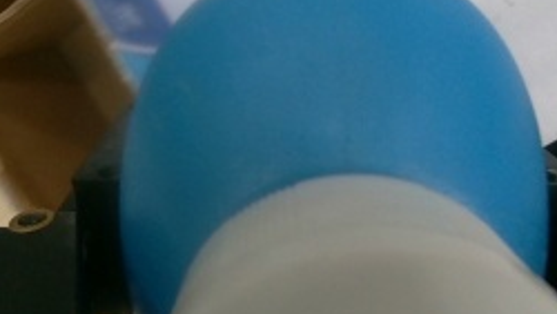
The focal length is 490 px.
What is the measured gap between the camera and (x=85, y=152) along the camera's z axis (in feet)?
1.157

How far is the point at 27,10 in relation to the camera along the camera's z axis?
9.47 inches

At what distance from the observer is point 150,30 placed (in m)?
0.315

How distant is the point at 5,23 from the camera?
239 mm

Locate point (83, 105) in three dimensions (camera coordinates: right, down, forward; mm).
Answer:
(-157, -41, 381)

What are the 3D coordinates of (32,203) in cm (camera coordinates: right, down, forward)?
(-14.0, 2.7, 27.1)

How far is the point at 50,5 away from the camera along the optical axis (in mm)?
258

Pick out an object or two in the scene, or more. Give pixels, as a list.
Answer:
- bottle (335, 123)

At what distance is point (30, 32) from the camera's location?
11.32 inches

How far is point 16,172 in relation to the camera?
27.2cm

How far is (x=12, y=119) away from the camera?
11.48 inches
